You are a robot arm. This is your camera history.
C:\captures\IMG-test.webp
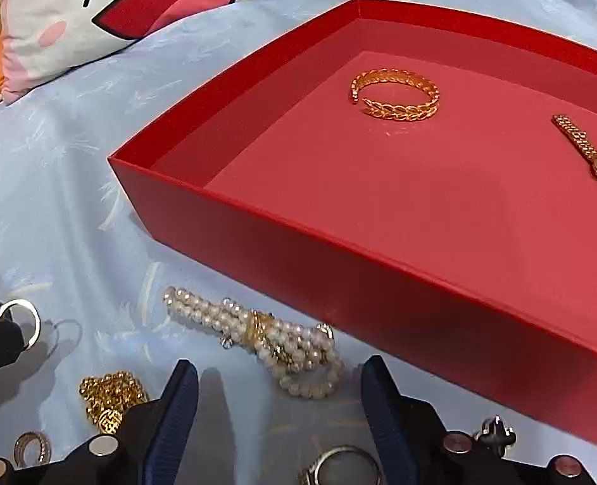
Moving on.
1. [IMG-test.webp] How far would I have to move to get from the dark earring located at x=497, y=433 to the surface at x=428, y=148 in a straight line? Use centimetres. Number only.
15.0
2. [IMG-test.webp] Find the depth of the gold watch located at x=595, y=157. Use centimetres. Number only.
17.7
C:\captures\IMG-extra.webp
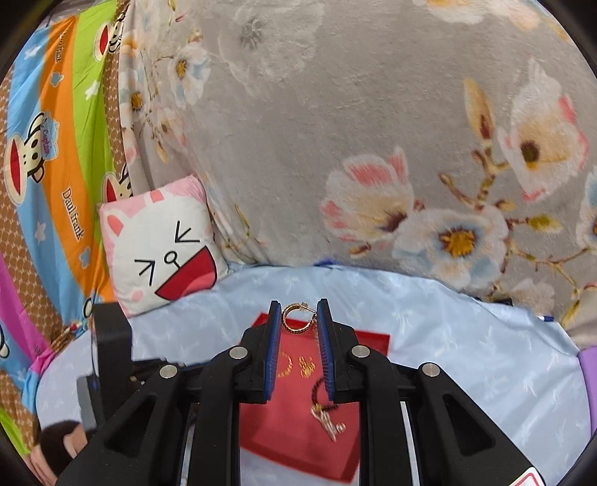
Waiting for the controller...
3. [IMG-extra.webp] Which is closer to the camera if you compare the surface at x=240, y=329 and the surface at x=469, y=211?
surface at x=469, y=211
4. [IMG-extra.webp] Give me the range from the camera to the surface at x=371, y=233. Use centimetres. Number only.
41.3
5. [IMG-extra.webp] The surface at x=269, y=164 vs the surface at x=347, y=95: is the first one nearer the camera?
nope
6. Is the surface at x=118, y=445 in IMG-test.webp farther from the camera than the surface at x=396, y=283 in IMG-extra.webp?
nope
